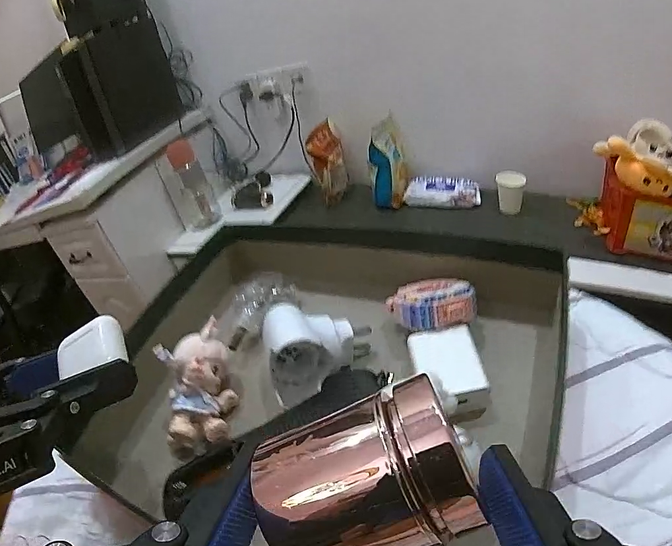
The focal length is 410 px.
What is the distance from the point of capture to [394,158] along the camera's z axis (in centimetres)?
101.5

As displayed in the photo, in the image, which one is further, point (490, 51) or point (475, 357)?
point (490, 51)

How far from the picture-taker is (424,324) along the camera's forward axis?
247 millimetres

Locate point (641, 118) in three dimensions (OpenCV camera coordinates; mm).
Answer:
(737, -435, 755)

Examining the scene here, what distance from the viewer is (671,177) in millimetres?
590

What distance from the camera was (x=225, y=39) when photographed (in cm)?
105.1

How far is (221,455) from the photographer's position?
0.703 ft

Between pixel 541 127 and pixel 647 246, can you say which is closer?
pixel 647 246

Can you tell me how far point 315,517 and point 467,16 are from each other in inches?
41.14

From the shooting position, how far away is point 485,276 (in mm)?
271

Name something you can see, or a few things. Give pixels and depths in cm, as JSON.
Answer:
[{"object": "toy crate", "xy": [671, 221], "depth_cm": 65.7}, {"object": "white plug", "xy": [302, 339], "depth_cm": 22.3}, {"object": "white adapter", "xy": [447, 363], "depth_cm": 22.4}, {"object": "shiny copper tin", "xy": [368, 478], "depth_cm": 8.0}, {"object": "quilted round table", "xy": [658, 425], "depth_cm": 17.4}, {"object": "dark shelf", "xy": [546, 214], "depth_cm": 92.3}]

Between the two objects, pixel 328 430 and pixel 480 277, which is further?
pixel 480 277

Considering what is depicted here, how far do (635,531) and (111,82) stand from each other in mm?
1276

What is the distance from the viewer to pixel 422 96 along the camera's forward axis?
98.4 cm

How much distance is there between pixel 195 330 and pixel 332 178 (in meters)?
0.85

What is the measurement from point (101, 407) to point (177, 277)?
0.548 ft

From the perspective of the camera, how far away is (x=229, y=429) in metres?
0.24

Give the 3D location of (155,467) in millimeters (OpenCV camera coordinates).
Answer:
(-127, 126, 235)
